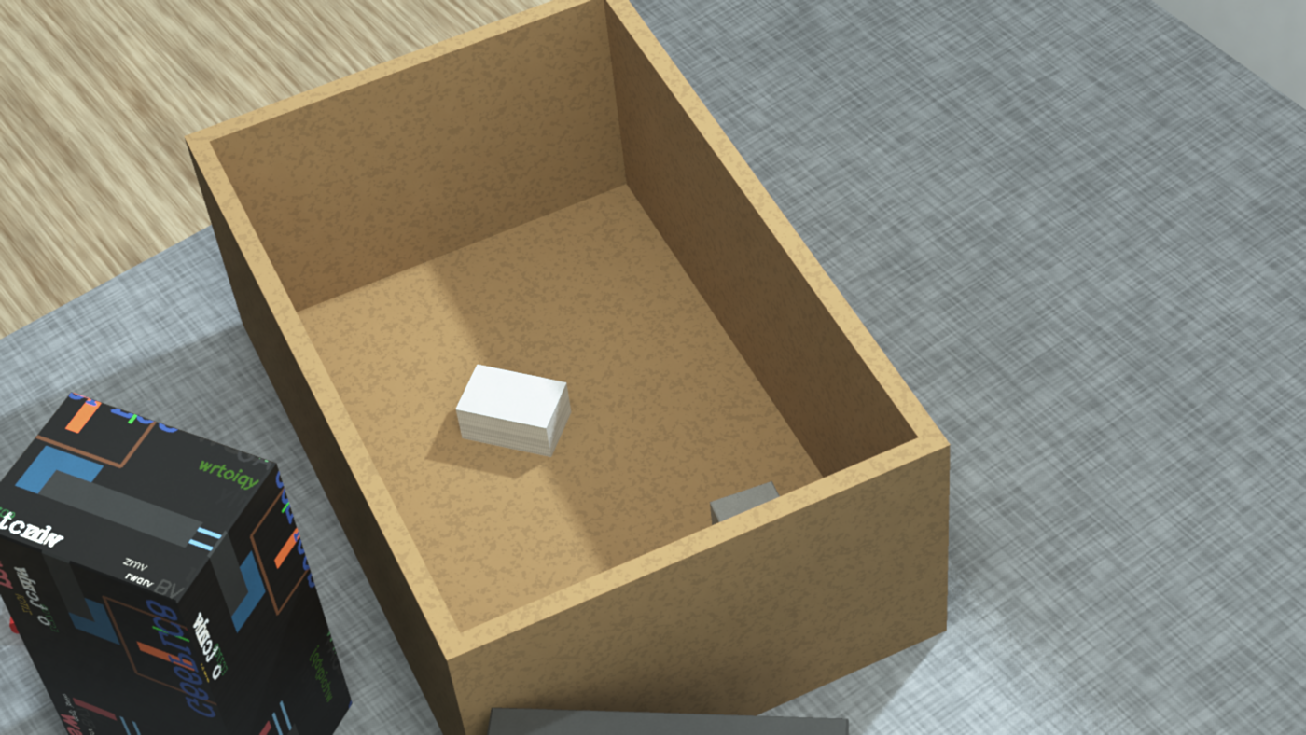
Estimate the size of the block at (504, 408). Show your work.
Real span ≈ 4.6 cm
Edge pixels: (461, 399), (566, 421)
Span in the image = √((566 - 461)² + (421 - 399)²) = 107 px
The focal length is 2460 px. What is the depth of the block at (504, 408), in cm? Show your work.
Depth = focal length × real span / span in the image = 2460 × 4.6 / 107 = 105.8 cm
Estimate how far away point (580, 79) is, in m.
1.108
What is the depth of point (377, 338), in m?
1.116
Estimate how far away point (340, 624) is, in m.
1.019
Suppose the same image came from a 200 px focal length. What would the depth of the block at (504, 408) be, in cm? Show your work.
Depth = focal length × real span / span in the image = 200 × 4.6 / 107 = 8.6 cm
